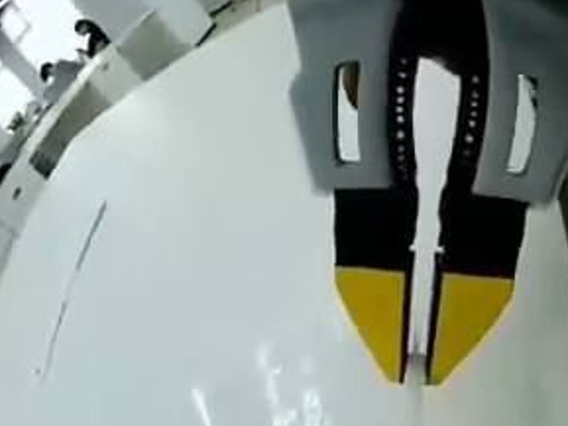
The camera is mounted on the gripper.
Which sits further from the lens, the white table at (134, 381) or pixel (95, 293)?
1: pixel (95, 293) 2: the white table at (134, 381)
1: pixel (95, 293)
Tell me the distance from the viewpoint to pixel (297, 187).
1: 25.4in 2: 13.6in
2: 13.6in
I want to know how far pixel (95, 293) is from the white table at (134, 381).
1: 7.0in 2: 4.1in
1: 7.0in
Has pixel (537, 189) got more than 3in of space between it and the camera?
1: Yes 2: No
1: Yes
